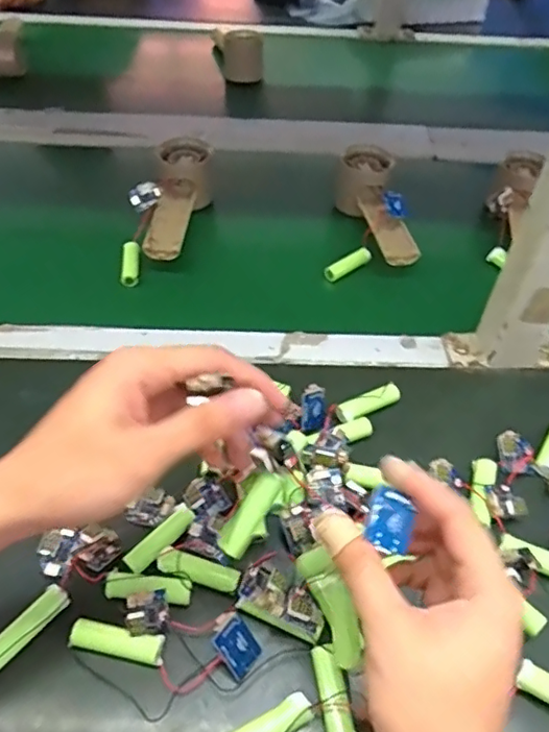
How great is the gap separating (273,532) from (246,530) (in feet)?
0.274

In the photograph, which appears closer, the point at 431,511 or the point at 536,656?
the point at 431,511

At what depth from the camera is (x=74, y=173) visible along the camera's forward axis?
92.7 cm

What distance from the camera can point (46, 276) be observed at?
112.6 cm

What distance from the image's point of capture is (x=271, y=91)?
35.21 inches

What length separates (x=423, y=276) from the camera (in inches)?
29.17

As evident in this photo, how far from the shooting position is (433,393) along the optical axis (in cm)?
46.5

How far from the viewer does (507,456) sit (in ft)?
1.359

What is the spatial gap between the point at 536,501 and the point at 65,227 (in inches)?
35.71

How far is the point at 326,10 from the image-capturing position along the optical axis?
39.75 inches

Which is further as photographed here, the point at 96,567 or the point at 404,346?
the point at 404,346

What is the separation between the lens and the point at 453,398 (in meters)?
0.460

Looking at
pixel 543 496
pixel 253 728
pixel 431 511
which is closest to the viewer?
pixel 431 511

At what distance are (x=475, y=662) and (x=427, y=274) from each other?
22.48 inches

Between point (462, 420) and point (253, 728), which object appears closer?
point (253, 728)

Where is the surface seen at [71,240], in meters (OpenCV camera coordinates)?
(-0.371, -0.230, 1.063)

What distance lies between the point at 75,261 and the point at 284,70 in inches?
20.75

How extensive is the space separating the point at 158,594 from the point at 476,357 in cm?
31.2

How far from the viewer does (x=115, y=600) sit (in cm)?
34.1

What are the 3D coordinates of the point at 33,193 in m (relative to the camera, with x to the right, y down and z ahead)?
(-0.384, -0.276, 0.929)

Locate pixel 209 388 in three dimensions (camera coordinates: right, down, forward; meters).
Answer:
(-0.031, 0.011, 0.273)

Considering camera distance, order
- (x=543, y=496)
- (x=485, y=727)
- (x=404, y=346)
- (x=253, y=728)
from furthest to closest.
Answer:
(x=404, y=346) > (x=543, y=496) > (x=253, y=728) > (x=485, y=727)

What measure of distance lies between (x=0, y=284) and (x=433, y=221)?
2.675ft
